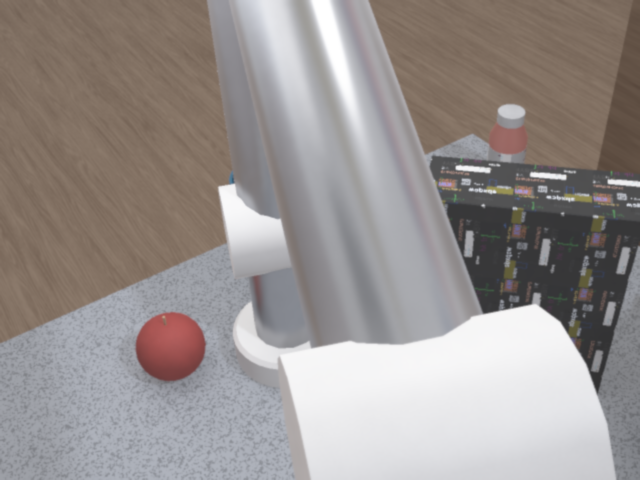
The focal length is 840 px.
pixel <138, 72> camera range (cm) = 309.8
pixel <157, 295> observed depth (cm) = 89.8
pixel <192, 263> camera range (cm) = 93.4
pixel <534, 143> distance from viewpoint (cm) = 264.3
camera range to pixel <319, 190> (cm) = 30.0
